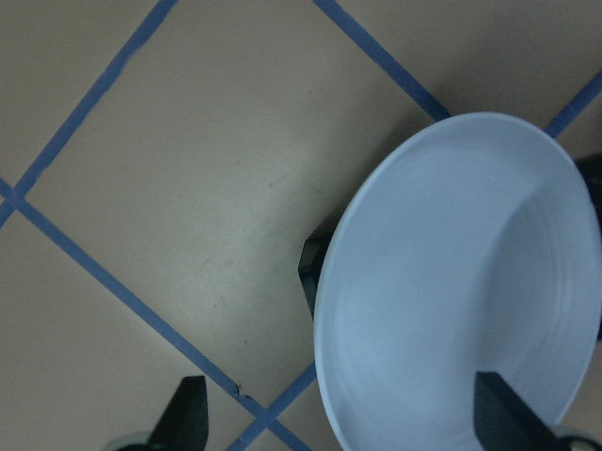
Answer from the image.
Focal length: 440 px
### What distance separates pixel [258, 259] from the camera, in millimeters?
305 millimeters.

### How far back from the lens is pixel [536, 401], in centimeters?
26 centimeters.

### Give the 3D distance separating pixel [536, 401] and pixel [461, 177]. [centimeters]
15 centimeters.

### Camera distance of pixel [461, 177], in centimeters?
24 centimeters.

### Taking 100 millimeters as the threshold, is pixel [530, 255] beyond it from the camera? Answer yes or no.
Yes.

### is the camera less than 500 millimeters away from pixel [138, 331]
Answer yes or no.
Yes.

